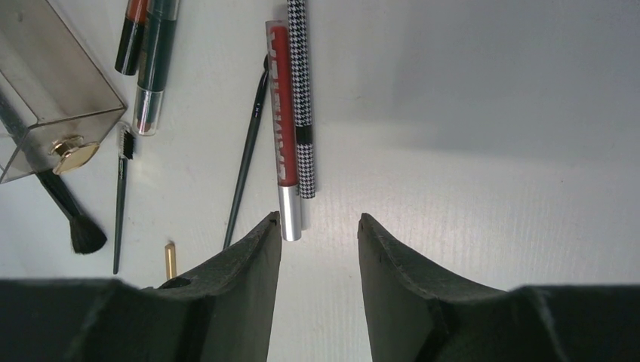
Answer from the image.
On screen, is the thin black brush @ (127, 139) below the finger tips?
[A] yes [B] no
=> B
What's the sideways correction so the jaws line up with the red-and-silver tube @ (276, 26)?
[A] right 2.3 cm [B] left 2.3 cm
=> B
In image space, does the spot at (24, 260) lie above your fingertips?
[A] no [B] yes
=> A
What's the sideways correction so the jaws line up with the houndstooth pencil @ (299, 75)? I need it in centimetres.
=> left 1.1 cm
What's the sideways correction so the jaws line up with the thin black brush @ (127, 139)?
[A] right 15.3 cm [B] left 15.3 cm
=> B
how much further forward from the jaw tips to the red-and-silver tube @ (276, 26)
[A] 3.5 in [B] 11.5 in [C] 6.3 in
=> A
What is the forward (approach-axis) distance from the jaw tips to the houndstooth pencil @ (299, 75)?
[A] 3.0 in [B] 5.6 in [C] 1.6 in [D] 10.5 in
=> A
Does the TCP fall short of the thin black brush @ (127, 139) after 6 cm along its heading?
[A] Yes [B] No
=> A
